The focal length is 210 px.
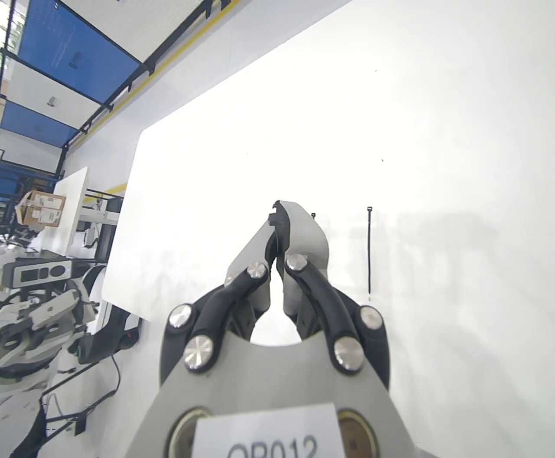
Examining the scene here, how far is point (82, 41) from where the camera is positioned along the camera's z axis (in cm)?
216.0

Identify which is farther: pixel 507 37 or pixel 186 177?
pixel 186 177

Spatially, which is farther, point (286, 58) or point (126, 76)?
point (126, 76)

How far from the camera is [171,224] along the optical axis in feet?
1.577

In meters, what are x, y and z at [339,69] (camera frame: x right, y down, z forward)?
(0.092, -0.235, 0.308)

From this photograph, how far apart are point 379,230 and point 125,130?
3.452m

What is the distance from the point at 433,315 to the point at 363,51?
360 mm

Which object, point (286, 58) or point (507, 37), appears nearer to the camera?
point (507, 37)

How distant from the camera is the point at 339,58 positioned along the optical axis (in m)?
0.312

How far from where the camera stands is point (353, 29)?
0.307m

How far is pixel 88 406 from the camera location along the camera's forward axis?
1.903 meters

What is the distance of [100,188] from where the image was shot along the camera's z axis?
2.661 meters

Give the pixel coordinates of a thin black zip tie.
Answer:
(370,249)

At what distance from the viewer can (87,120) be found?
3.409 metres

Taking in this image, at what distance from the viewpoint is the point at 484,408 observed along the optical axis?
16.1 centimetres

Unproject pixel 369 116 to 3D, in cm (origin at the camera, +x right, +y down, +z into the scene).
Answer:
(12.2, -14.1, 26.9)

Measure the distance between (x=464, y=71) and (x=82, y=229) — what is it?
3.284 meters

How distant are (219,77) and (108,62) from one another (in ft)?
6.497
